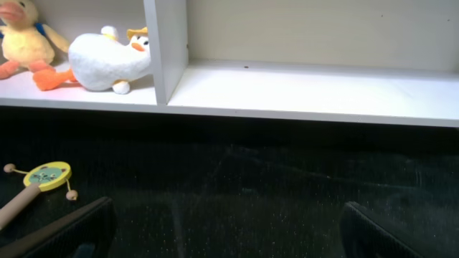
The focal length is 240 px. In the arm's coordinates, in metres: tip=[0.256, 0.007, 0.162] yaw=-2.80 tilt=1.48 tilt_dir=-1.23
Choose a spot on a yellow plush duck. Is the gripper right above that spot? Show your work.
Yellow plush duck: pixel (26, 46)
Going straight down, the gripper lands: below the image
Gap right in the image ≈ -0.317 m
Gap up in the image ≈ 0.299 m
Image right, in the arm's axes = (cos(yaw), sin(yaw)) = (cos(-2.80), sin(-2.80)) = (-0.942, -0.335)
Image up, in the arm's axes = (-sin(yaw), cos(yaw)) = (0.335, -0.942)
Move = gap right · image right + gap up · image up = -0.317 · (-0.942, -0.335) + 0.299 · (0.335, -0.942) = (0.399, -0.175) m
New position = tip + move = (0.256, 0.007) + (0.399, -0.175) = (0.655, -0.168) m
Length of the move = √(0.399² + (-0.175)²) = 0.436 m
Lined up (within 0.02 m)? 0.436 ≥ 0.02, so no
